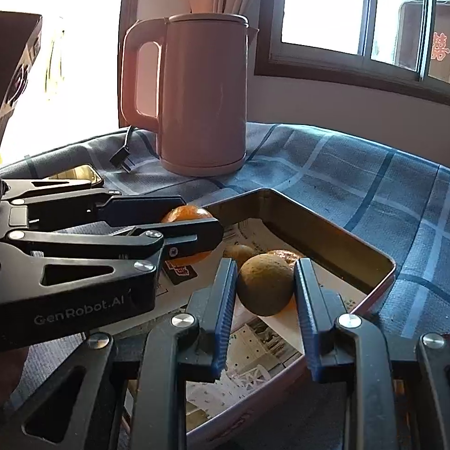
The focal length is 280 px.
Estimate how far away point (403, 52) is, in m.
1.407
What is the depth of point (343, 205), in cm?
33.9
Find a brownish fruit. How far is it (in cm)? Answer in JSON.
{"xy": [265, 284], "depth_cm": 10.9}
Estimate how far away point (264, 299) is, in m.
0.109
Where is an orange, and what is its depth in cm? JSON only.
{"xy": [189, 211], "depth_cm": 15.9}
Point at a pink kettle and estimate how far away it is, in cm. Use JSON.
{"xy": [199, 124], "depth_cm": 37.1}
